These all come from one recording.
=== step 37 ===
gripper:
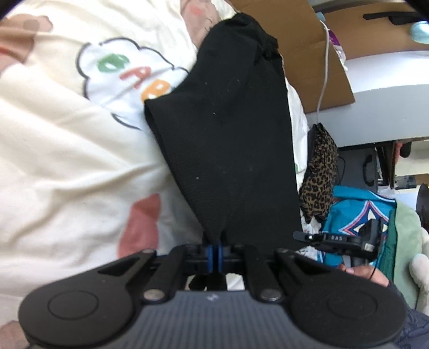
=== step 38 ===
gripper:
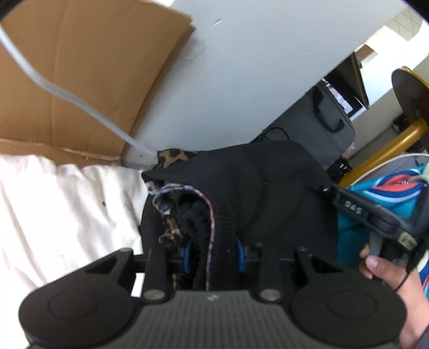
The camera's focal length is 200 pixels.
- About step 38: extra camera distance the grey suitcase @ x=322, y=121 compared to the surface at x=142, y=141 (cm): 24.5
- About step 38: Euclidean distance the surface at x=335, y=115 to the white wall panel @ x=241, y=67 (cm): 46.5
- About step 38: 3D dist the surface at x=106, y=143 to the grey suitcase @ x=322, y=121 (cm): 54.6
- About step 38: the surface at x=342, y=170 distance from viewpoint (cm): 80.4
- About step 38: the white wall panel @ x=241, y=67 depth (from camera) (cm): 19.6
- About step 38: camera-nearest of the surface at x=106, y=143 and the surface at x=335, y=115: surface at x=106, y=143
